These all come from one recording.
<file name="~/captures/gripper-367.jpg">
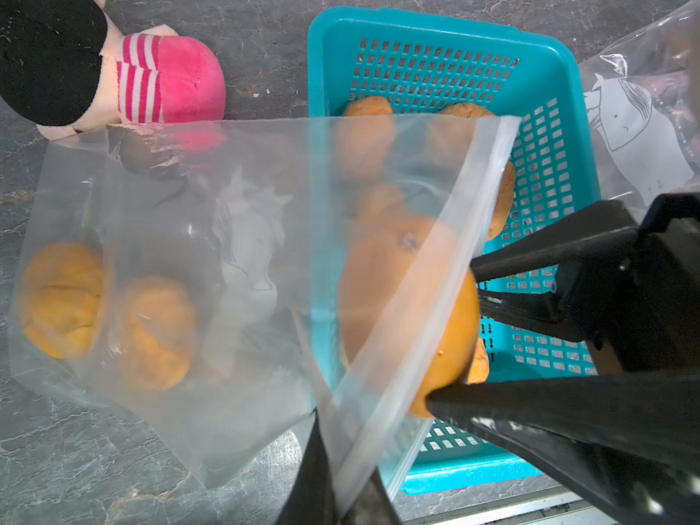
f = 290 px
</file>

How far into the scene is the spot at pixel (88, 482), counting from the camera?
25.6 centimeters.
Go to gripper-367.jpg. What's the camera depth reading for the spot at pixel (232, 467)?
27.9 centimeters.
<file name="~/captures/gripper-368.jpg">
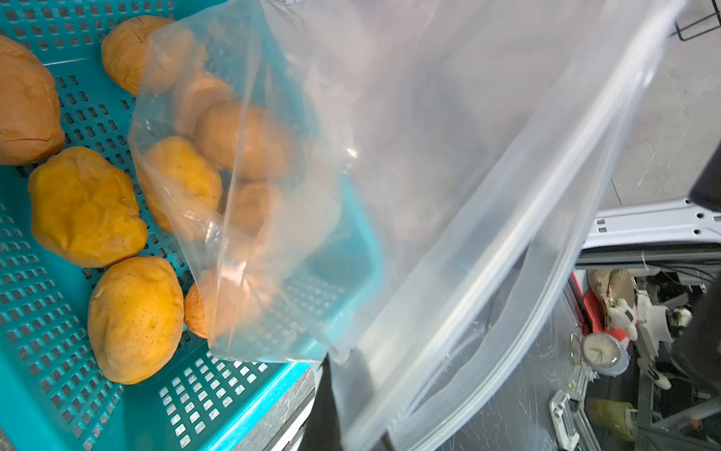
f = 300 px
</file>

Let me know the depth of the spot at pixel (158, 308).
22.5 centimeters.
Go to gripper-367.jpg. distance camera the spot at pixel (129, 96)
25.3 centimeters.
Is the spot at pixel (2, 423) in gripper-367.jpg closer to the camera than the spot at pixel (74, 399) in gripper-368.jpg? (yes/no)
No.
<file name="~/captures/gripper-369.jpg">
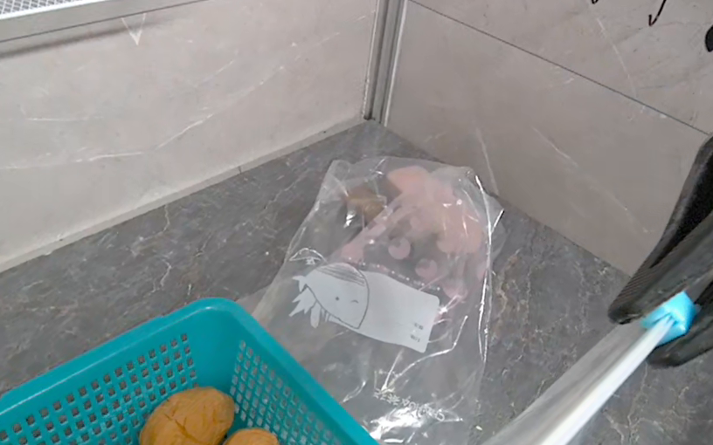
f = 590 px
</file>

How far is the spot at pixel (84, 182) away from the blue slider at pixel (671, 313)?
73.5 centimeters.
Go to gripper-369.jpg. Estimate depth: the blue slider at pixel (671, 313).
13.9 centimeters.
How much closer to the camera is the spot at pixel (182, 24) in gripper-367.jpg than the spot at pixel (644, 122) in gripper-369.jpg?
49.4 centimeters.
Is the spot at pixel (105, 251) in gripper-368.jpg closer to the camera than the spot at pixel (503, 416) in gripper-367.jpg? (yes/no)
No.
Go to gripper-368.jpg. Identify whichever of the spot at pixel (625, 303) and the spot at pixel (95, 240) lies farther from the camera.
The spot at pixel (625, 303).
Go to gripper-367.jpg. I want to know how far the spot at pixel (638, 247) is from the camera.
11.0 centimeters.
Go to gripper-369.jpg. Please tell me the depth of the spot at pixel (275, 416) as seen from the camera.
50.1 centimeters.
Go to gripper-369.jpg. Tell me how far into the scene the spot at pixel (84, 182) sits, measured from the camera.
74.1 centimeters.
